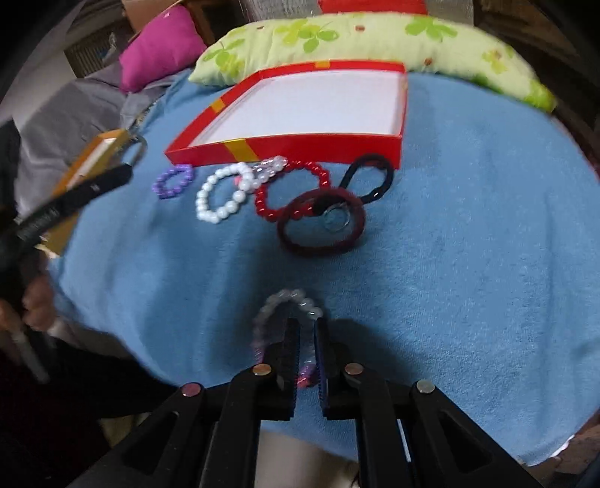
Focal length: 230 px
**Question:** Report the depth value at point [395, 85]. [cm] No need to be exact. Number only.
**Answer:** 24

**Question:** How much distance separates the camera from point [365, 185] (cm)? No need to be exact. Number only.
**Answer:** 16

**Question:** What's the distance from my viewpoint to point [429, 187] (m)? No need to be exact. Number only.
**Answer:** 0.15

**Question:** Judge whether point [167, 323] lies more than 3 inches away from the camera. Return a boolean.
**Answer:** true

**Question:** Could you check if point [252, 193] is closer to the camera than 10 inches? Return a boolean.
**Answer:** true

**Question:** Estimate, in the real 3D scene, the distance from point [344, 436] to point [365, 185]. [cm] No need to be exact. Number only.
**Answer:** 16

